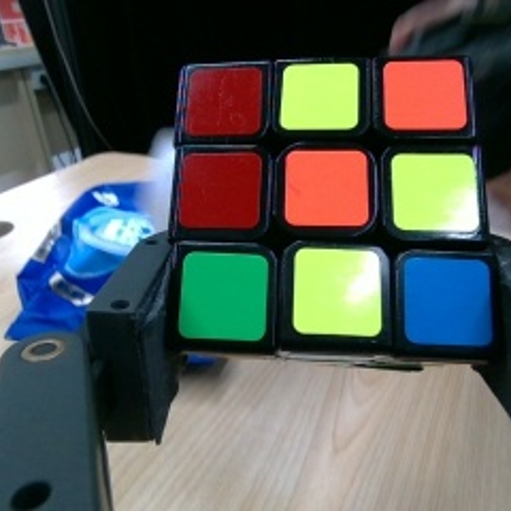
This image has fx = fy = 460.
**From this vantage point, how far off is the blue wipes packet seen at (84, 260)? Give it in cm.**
That's 28.8 centimetres.

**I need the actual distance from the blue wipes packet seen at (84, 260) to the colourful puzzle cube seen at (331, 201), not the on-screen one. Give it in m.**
Just about 0.238 metres.

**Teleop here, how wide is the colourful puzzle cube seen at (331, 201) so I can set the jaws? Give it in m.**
Somewhere near 0.060 metres.

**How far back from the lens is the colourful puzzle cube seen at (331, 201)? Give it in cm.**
That's 8.8 centimetres.

